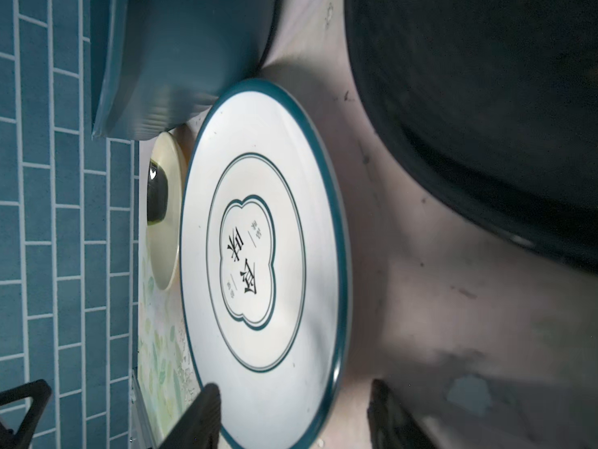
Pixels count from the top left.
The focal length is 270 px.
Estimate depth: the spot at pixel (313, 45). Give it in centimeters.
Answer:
Roughly 12.7 centimetres.
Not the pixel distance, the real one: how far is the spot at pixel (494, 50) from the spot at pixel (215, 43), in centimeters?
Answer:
Roughly 11.2 centimetres.
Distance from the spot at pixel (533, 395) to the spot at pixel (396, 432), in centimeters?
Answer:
Roughly 3.2 centimetres.
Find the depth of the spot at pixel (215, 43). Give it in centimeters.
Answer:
Roughly 12.9 centimetres.
